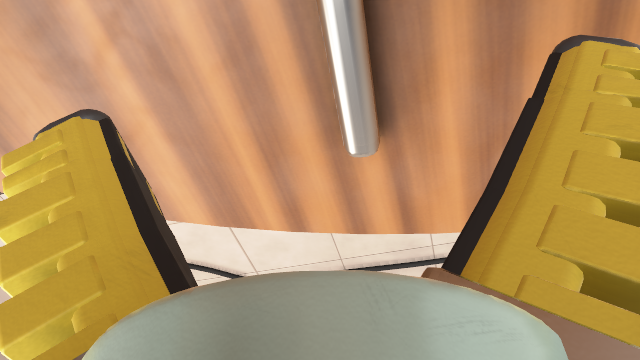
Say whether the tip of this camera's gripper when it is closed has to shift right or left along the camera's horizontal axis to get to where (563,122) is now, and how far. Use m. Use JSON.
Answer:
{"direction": "right", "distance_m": 0.040}

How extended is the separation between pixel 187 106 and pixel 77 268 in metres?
0.223

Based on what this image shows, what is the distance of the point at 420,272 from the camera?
1.646 metres

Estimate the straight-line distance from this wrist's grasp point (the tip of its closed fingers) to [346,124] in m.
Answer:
0.154

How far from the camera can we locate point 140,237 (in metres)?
0.083

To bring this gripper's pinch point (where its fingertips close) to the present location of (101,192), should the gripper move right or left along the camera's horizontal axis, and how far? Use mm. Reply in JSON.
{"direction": "left", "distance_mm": 43}

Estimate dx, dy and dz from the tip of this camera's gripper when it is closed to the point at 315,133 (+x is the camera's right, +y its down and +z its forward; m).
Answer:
(-0.004, -0.018, 0.183)

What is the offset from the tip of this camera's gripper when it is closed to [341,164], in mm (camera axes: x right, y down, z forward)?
(13, 0, 201)

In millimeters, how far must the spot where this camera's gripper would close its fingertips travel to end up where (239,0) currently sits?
153

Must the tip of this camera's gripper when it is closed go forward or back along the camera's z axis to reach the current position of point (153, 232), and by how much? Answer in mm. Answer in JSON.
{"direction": "back", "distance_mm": 34}

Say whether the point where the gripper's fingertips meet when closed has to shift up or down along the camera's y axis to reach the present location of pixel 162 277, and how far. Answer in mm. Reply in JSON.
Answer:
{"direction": "down", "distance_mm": 26}

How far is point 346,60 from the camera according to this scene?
240mm

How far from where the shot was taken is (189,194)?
34.0cm

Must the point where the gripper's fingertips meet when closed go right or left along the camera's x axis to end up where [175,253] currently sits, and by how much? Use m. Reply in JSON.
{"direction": "left", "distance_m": 0.030}

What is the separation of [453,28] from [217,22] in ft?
0.403

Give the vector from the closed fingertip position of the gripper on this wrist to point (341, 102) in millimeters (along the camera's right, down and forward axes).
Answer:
(10, -31, 142)

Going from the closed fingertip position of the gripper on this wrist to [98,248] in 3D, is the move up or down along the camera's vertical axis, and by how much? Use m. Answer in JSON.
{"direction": "down", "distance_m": 0.022}

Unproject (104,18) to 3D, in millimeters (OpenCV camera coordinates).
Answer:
(-112, -84, 250)

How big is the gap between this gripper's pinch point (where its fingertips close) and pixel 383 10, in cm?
15.1
